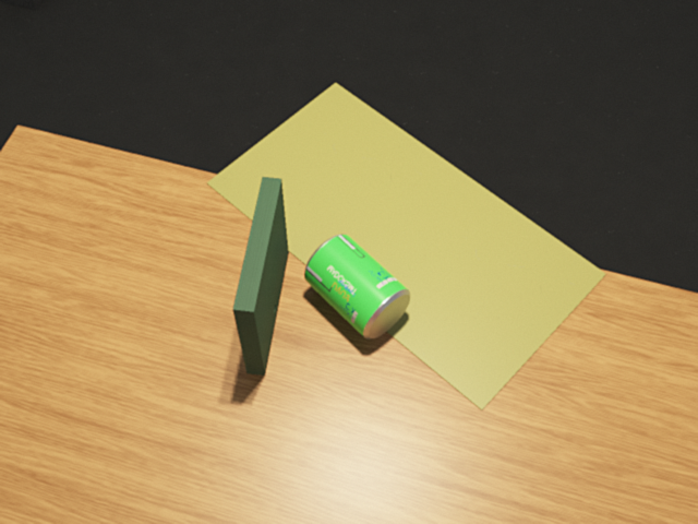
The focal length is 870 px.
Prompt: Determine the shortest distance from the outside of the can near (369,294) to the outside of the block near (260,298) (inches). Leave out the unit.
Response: 1.1

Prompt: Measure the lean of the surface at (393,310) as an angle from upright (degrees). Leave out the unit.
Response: 0

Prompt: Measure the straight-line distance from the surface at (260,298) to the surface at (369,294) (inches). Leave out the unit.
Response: 5.3

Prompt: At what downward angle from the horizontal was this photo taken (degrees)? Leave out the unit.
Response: 58

